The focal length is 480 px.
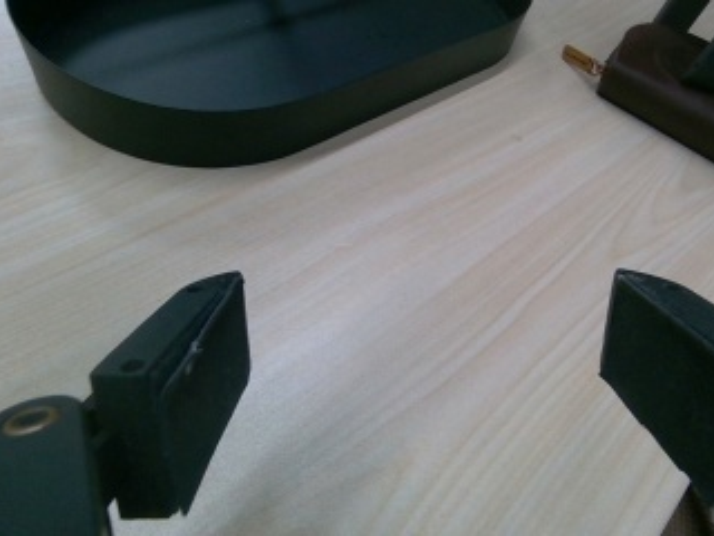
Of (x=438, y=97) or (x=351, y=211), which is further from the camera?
(x=438, y=97)

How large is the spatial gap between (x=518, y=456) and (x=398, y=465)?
0.134 feet

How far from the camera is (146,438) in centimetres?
6.6

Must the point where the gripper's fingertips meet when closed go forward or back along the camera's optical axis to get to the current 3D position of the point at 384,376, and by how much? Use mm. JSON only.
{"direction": "forward", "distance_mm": 51}

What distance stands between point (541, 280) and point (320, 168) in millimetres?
106

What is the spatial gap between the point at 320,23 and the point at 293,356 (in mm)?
208

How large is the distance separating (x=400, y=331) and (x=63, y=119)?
0.164 m

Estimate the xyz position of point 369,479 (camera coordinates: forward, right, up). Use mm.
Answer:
(143, 4, -63)

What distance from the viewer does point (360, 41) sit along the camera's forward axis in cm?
27.7

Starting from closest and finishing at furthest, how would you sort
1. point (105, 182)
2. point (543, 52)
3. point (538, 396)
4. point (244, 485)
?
point (244, 485) → point (538, 396) → point (105, 182) → point (543, 52)

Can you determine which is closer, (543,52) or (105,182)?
(105,182)

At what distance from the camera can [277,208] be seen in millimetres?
197

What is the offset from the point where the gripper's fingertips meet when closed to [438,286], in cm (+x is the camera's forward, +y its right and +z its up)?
(7.6, 1.7, -0.1)

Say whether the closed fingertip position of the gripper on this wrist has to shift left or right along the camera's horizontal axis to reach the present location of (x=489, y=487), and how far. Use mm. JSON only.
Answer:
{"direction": "right", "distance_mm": 26}

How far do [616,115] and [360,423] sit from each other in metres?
0.251

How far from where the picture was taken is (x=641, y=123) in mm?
287

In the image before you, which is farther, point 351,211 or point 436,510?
point 351,211

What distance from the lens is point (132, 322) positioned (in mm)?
159

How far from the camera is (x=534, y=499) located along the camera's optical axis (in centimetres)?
14.8

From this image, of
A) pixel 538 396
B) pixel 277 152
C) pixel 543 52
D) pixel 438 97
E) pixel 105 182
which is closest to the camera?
pixel 538 396

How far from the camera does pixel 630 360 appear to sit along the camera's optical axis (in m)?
0.086

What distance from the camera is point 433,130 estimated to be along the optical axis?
0.803 ft

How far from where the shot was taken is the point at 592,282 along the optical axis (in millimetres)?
204

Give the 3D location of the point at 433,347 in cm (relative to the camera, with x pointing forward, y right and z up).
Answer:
(17.3, 2.8, -2.8)

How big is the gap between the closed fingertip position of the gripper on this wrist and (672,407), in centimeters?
5.3

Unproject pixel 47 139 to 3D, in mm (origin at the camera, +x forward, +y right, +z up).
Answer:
(197, -123, 51)

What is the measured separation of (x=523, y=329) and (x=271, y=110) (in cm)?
13.0
